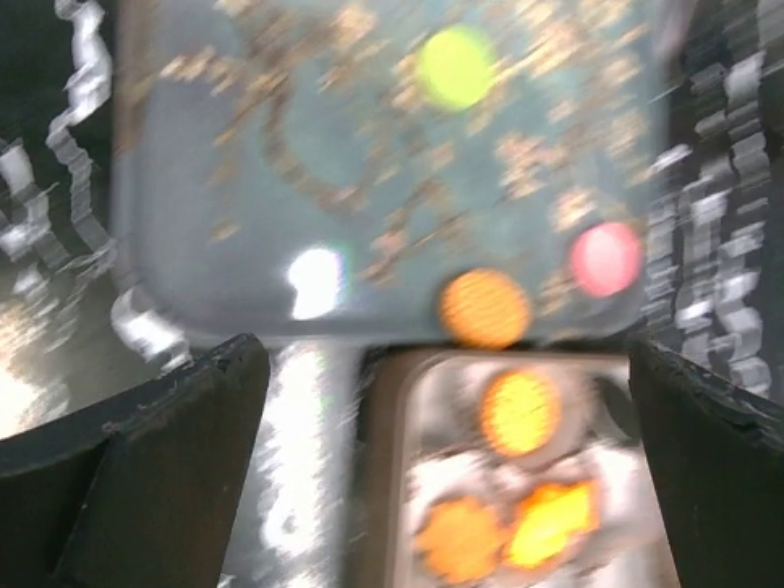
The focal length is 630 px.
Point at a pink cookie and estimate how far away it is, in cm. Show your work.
Location: (606, 253)
Opposite edges: (591, 228), (621, 289)
Size in pixels = sqrt((621 - 591)**2 + (289 - 228)**2) = 68 px
Real size ~ 4.4 cm
Depth = focal length * real size / size in pixels = 630 * 4.4 / 68 = 40.8 cm
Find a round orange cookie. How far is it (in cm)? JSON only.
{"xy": [483, 306], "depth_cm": 34.7}
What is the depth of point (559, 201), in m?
0.396
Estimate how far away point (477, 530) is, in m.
0.343
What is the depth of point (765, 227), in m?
0.484
